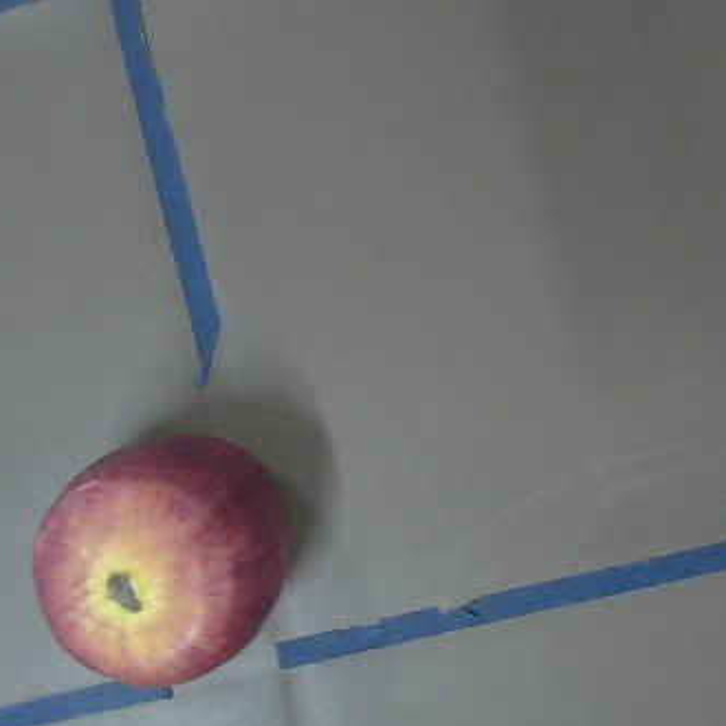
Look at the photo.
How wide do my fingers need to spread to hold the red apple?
3.0 inches
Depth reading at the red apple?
11.4 inches
